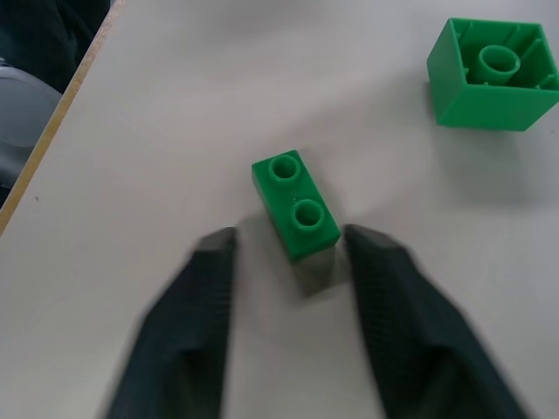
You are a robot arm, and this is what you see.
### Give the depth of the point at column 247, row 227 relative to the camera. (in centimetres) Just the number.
10.9

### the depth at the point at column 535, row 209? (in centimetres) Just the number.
11.1

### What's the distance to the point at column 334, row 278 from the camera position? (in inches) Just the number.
3.9

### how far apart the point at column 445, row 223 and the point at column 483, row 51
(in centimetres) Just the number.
5.7

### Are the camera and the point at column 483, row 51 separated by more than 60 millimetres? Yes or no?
Yes

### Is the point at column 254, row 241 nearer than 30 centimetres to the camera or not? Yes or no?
Yes

